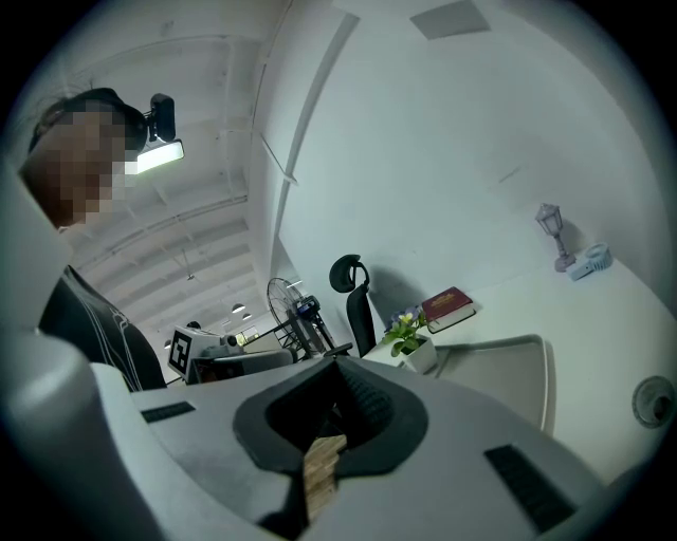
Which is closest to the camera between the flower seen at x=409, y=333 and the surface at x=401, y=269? the flower seen at x=409, y=333
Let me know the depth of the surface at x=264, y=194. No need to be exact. around 1792 millimetres
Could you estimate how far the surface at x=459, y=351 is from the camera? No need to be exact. around 280 millimetres
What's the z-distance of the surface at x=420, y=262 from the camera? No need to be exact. around 671 millimetres
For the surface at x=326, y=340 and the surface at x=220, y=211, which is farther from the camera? the surface at x=220, y=211
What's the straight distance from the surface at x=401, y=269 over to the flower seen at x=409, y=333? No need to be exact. around 516 millimetres
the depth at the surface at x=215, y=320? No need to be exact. around 4819 millimetres
